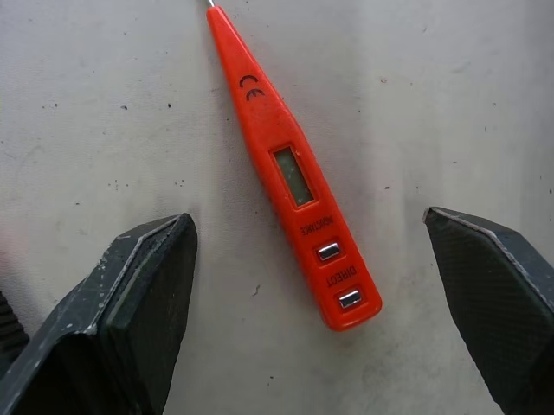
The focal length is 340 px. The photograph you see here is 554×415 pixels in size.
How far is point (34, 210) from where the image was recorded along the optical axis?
9.4cm

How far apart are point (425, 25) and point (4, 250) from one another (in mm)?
149

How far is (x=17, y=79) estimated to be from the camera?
0.314 feet

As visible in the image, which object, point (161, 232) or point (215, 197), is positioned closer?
point (161, 232)

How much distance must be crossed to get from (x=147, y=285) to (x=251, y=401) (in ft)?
0.189

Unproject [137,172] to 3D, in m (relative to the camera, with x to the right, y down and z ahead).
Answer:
(-0.041, -0.010, 0.099)

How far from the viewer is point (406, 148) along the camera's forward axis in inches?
4.42

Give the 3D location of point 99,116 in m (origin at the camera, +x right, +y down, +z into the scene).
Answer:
(-0.052, -0.027, 0.098)

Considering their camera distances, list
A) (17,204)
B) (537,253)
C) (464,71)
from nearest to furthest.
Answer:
(537,253) → (17,204) → (464,71)

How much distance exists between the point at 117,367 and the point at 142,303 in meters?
0.011

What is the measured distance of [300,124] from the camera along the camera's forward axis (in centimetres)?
10.5

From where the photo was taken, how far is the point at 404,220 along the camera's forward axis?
0.358 ft

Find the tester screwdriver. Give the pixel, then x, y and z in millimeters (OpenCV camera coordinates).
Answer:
(294, 177), at (4, -8, 96)

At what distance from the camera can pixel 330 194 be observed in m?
0.097

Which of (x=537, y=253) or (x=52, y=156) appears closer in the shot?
(x=537, y=253)

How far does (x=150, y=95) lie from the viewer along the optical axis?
0.330 ft

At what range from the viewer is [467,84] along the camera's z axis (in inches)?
4.69
